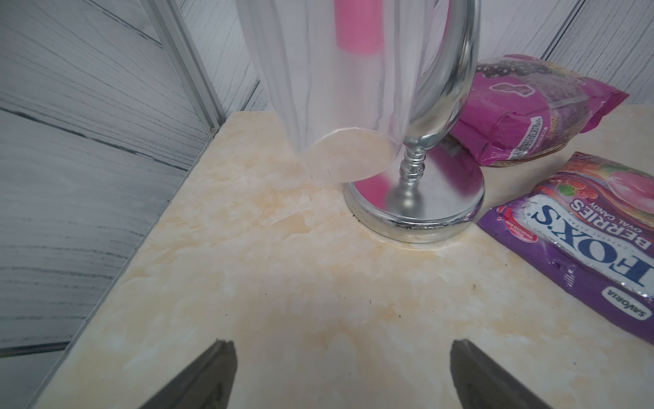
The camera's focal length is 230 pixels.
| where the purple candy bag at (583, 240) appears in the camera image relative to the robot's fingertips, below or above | above |
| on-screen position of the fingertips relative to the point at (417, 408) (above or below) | above |
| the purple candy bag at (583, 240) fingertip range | 0.220 m |
